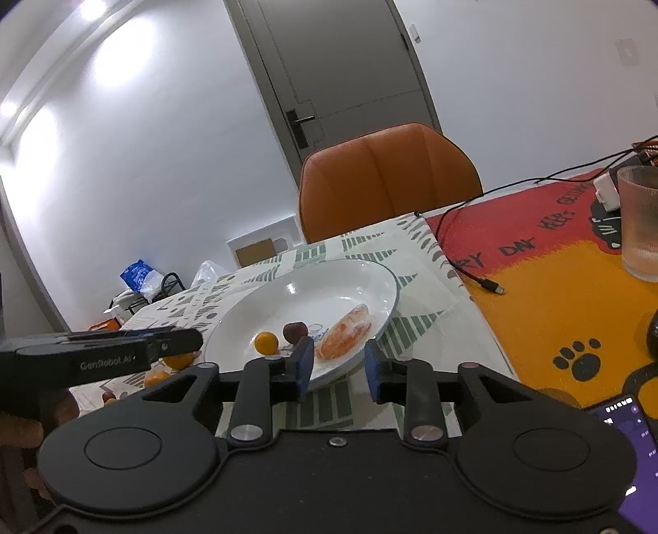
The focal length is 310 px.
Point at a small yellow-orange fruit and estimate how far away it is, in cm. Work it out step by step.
Position in the image: (265, 343)
Endpoints: (252, 343), (279, 343)
Size in pixels = 279 - 252 = 27 px
Physical size ~ 2.8 cm
Distance from the camera = focal length * physical size / size in pixels = 310 * 2.8 / 27 = 32.1 cm
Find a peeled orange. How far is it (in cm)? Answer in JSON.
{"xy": [346, 331], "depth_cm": 26.8}
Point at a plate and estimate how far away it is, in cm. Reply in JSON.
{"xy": [246, 320], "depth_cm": 34.7}
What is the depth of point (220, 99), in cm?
144.9
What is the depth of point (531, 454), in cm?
4.3
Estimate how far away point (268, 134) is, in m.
1.554
